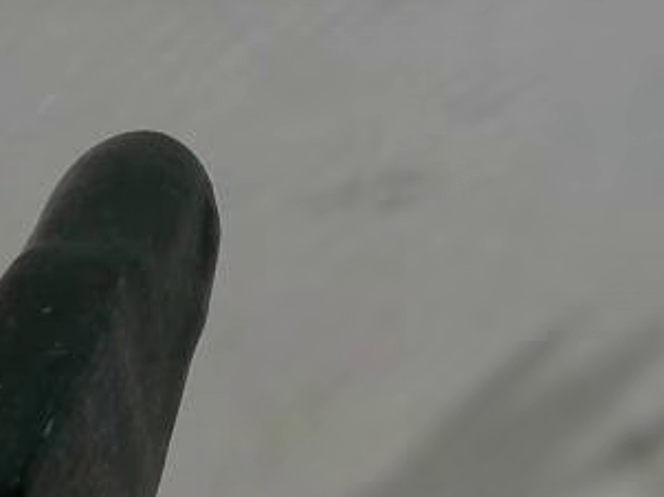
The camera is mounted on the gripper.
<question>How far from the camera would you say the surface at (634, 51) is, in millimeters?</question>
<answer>~211 millimeters.</answer>
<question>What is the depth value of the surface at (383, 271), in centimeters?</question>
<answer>~27.2 centimeters.</answer>
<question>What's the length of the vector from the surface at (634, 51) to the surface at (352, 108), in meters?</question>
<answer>~0.071 meters.</answer>
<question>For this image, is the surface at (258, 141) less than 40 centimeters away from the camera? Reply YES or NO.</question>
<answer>YES.</answer>
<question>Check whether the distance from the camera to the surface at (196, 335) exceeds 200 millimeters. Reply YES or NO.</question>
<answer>NO.</answer>
